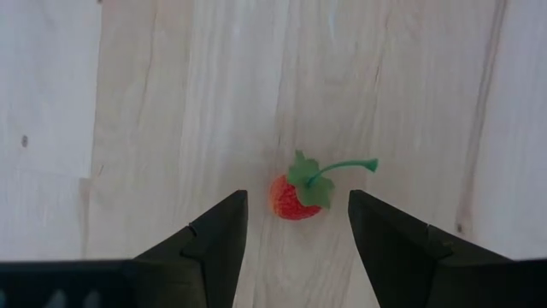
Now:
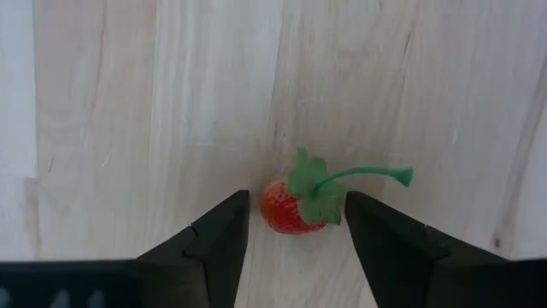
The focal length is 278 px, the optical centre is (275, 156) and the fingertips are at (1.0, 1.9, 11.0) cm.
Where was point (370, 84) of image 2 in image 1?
[350, 103]
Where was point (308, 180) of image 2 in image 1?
[304, 175]
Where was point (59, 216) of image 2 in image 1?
[104, 211]
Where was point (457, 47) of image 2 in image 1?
[413, 76]
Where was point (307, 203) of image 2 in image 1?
[303, 190]
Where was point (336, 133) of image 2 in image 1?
[325, 140]
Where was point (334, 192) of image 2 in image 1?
[325, 183]
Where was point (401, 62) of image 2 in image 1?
[373, 87]
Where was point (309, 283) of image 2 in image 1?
[308, 264]
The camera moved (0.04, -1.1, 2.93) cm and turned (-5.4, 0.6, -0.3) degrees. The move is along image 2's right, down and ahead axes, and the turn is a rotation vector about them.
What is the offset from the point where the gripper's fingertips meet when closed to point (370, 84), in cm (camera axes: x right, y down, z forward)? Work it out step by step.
In image 1: (350, 103)
Lens distortion: small
Without the rotation = (350, 103) rotated by (5.4, -0.6, 0.3) degrees = (349, 76)
Shift in x = 349 - 370 = -21 px
Pixels from centre = 349 - 275 = 74 px
Depth = (focal length · move right - pixels from centre · move ahead) / shift = (278 · 0.04 - 74 · 2.93) / (-21) = (11.12 - 216.82) / (-21) = -205.7 / (-21) = 9.8 cm
Right of the camera = (x - centre x) · depth / focal length = (370 - 275) · 9.8 / 278 = 3.3 cm
Down from the camera = (y - centre y) · depth / focal length = (84 - 156) · 9.8 / 278 = -2.5 cm
From the fingertips = (right, down, depth) - fingertips = (3.3, -2.5, 9.8) - (1.0, 1.9, 11.0) = (2.3, -4.4, -1.2) cm
Between the fingers? no
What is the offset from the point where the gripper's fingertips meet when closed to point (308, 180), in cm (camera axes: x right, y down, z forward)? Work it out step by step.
In image 1: (304, 175)
Lens distortion: small
Without the rotation = (304, 175) rotated by (5.4, -0.6, 0.3) degrees = (301, 149)
Shift in y = 149 - 180 = -31 px
Pixels from centre = 149 - 156 = -7 px
Depth = (focal length · move down - pixels from centre · move ahead) / shift = (278 · (-1.1) - (-7) · 2.93) / (-31) = (-305.8 - (-20.51)) / (-31) = -285.29 / (-31) = 9.2 cm
Right of the camera = (x - centre x) · depth / focal length = (308 - 275) · 9.2 / 278 = 1.1 cm
Down from the camera = (y - centre y) · depth / focal length = (180 - 156) · 9.2 / 278 = 0.8 cm
From the fingertips = (right, down, depth) - fingertips = (1.1, 0.8, 9.2) - (1.0, 1.9, 11.0) = (0.1, -1.1, -1.8) cm
Between the fingers? maybe
